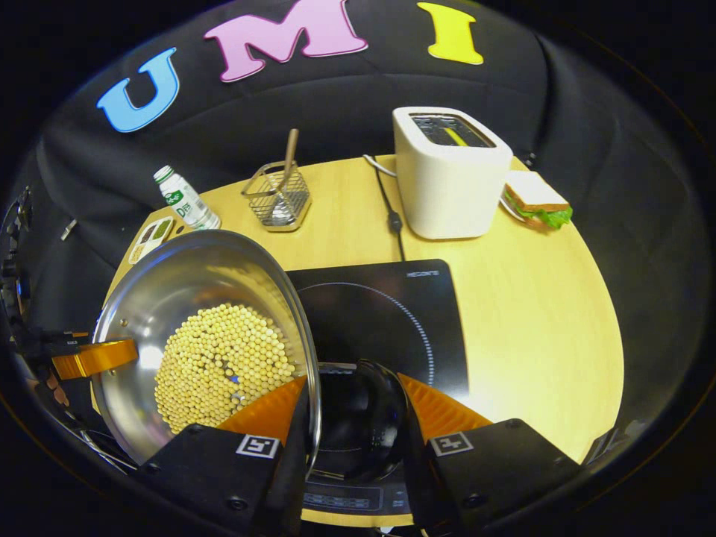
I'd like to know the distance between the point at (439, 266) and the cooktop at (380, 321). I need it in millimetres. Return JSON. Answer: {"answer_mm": 97}
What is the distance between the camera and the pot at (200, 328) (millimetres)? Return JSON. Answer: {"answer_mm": 196}
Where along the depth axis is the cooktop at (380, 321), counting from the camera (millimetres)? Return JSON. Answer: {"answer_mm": 237}
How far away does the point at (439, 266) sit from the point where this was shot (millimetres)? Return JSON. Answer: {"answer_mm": 262}
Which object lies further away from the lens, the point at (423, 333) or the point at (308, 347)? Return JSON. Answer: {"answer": "point at (423, 333)"}
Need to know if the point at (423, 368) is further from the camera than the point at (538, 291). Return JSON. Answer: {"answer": false}
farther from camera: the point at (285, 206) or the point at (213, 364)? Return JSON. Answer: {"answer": "point at (285, 206)"}
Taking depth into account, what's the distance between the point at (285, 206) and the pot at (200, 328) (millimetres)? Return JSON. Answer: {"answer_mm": 260}
